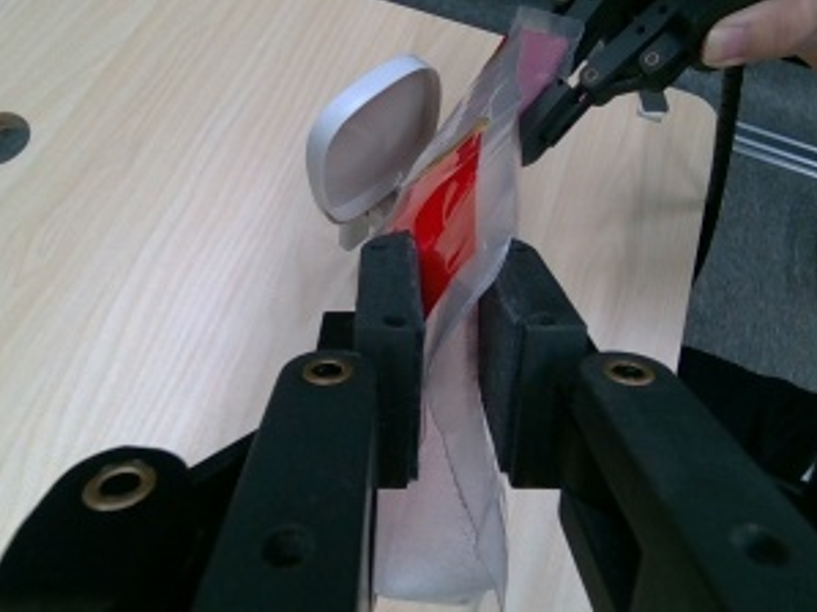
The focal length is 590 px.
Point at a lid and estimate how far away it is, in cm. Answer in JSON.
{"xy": [372, 129], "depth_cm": 26.8}
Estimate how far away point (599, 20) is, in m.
0.252
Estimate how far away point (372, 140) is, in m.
0.274
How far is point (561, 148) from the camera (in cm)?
45.7
